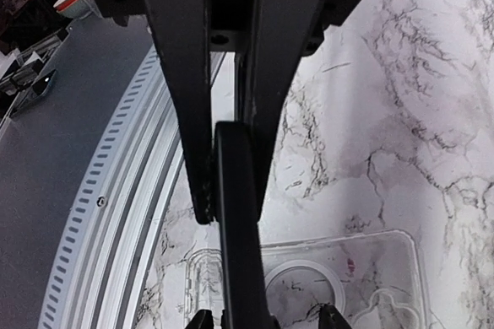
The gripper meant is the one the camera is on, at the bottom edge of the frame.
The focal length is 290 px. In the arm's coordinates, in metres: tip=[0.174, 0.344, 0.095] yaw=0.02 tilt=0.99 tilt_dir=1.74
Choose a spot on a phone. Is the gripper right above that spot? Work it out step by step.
Phone: pixel (241, 229)
Going straight down, the gripper lands at: (266, 323)
Gap right in the image ≈ 0.002 m
Gap up in the image ≈ 0.022 m
Image right, in the arm's axes = (cos(yaw), sin(yaw)) = (cos(0.02), sin(0.02)) = (1.000, 0.020)
Image up, in the arm's axes = (-sin(yaw), cos(yaw)) = (-0.020, 1.000)
Move = gap right * image right + gap up * image up = 0.002 * (1.000, 0.020) + 0.022 * (-0.020, 1.000) = (0.002, 0.022) m
New position = tip + move = (0.174, 0.344) + (0.002, 0.022) = (0.176, 0.366) m
Distance to move = sqrt(0.002^2 + 0.022^2) = 0.022 m
Lined up (within 0.02 m)? 0.022 >= 0.02, so no
